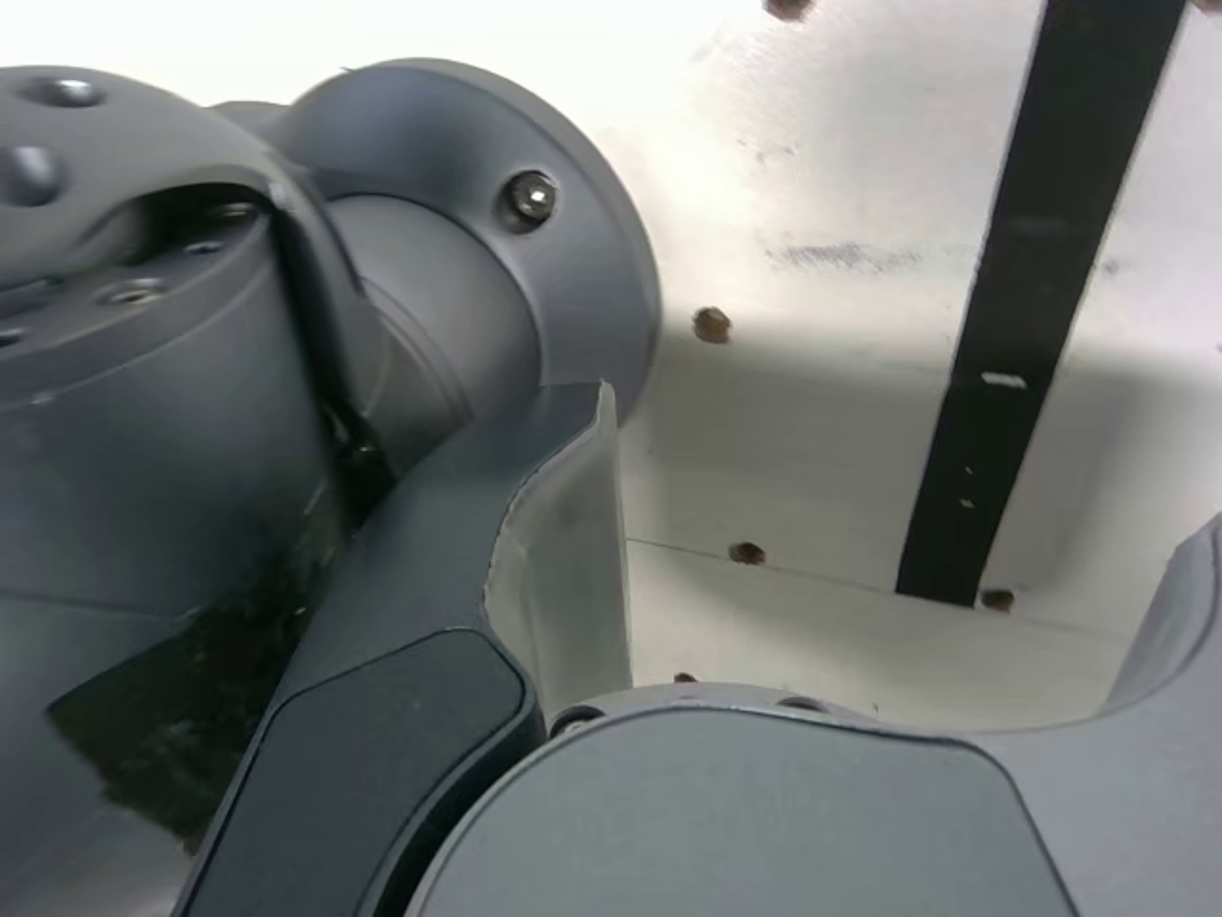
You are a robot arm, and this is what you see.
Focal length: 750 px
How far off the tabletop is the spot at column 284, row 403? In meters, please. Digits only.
0.092
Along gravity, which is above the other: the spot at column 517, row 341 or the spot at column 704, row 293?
spot at column 517, row 341
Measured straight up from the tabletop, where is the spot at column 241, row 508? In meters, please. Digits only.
0.102
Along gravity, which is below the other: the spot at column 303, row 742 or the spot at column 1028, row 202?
spot at column 1028, row 202
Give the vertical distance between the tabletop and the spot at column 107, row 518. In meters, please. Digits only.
0.114
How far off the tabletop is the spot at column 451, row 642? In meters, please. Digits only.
0.112
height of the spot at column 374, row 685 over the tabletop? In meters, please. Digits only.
0.118
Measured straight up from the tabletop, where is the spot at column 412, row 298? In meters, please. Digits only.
0.052
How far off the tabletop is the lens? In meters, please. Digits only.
0.152
